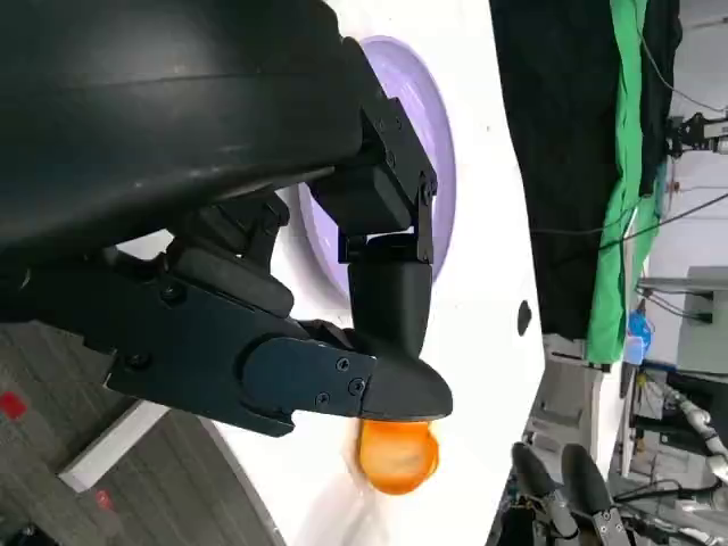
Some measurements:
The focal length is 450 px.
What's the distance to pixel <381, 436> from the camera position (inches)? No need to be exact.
about 14 inches
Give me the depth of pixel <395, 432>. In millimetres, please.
about 362 millimetres
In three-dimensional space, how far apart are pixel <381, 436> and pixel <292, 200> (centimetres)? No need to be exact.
about 20 centimetres
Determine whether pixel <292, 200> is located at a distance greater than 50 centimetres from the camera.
nope
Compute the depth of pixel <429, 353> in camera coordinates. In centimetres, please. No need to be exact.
about 45 centimetres
